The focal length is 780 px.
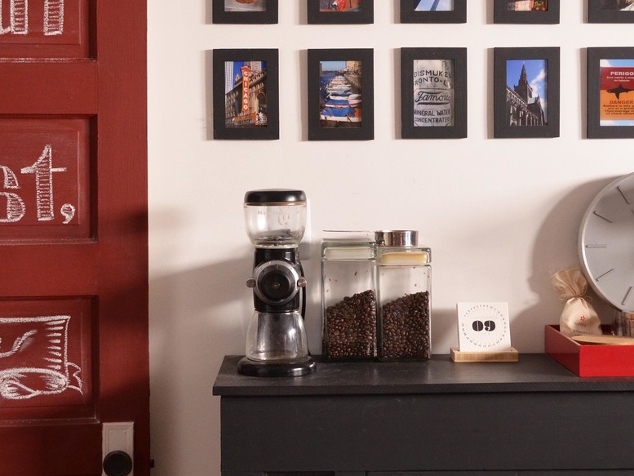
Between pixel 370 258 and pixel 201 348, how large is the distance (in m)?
0.49

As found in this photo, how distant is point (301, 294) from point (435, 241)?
383mm

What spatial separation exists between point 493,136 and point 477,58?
0.20 meters

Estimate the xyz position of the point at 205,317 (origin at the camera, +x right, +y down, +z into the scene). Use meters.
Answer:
(-0.28, 0.20, 1.97)

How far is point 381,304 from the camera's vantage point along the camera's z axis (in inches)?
74.4

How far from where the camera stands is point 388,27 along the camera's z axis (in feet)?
6.39

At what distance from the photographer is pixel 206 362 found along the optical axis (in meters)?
1.97

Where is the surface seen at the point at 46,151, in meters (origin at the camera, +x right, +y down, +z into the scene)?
(-0.64, -0.21, 1.83)

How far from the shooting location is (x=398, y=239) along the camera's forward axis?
1.86 metres

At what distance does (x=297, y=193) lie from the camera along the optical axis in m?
1.78

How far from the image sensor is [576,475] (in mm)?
1676

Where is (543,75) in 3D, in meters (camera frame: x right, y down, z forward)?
(0.57, -0.41, 1.97)

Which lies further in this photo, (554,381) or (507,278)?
(507,278)

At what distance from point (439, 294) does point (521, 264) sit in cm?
22

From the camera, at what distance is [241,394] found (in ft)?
5.39

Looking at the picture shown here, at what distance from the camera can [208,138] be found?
76.2 inches

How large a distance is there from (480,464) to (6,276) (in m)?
1.15

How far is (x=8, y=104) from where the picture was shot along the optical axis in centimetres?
180

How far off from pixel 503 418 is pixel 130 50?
1178 mm
